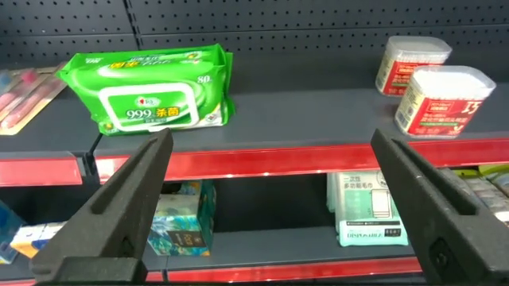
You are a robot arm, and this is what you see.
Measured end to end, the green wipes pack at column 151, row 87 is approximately 190 millimetres.
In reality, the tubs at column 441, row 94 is 91 millimetres wide.
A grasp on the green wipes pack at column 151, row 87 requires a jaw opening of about 109 millimetres.
